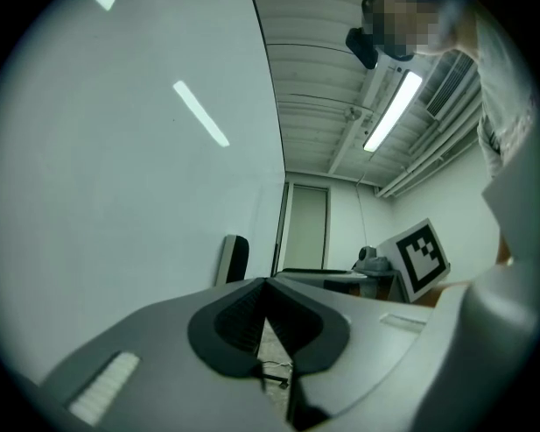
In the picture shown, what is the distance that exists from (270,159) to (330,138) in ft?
5.535

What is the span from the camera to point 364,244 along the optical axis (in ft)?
5.824

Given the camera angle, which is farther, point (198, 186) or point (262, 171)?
point (262, 171)

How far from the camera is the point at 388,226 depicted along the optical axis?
5.990ft

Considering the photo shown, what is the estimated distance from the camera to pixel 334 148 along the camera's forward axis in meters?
1.774

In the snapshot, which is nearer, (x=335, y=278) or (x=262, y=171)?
(x=335, y=278)

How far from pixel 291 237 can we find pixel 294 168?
1186 millimetres

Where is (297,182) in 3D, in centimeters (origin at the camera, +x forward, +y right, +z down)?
(227.2, 48.0, -58.9)

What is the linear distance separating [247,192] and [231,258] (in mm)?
160

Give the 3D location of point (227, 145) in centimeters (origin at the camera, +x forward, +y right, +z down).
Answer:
(19.6, -7.0, -11.7)

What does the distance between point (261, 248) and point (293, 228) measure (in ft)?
5.368

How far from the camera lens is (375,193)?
6.649 ft

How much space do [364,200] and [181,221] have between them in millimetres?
2603

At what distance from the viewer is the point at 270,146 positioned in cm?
47.0

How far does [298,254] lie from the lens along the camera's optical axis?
194.6 centimetres

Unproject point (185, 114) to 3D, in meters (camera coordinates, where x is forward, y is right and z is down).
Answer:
(0.106, -0.090, -0.110)

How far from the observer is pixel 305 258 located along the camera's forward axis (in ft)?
6.297

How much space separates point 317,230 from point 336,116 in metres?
1.632

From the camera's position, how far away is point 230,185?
23.0cm

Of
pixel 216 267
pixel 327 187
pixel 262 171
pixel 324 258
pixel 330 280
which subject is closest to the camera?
pixel 330 280

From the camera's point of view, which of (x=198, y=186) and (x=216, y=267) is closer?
(x=198, y=186)

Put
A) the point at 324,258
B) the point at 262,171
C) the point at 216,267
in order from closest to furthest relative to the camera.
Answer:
the point at 216,267 < the point at 262,171 < the point at 324,258

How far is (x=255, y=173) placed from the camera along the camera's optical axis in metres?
0.342
